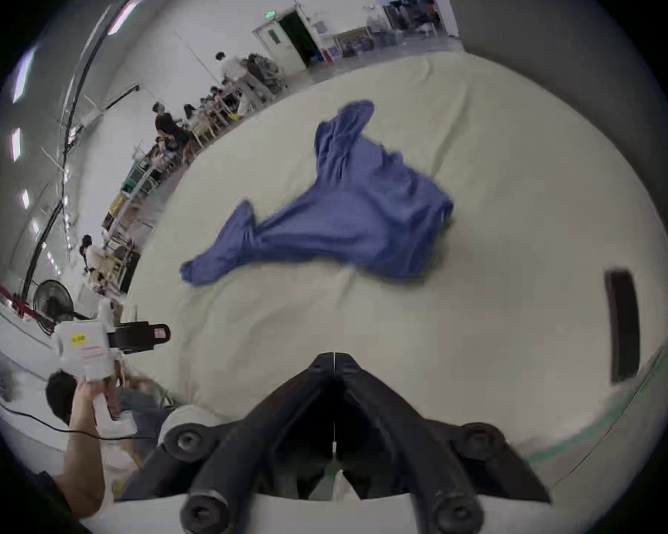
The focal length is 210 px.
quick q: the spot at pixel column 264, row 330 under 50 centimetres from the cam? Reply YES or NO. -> YES.
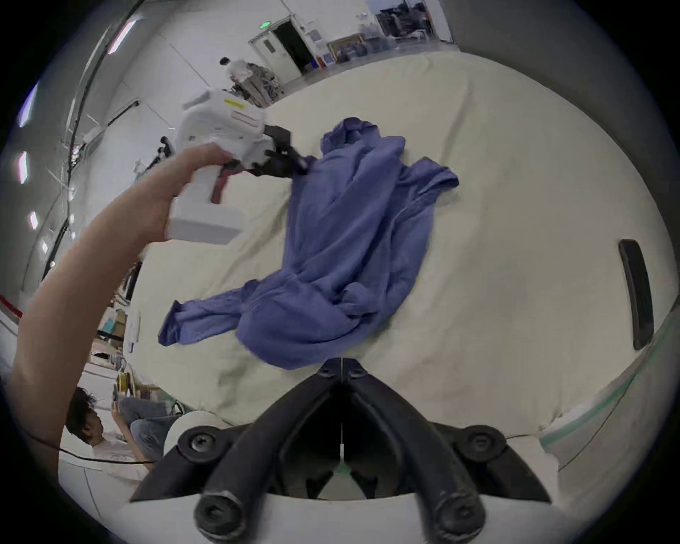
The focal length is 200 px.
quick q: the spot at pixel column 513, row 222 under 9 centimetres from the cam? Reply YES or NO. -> NO.
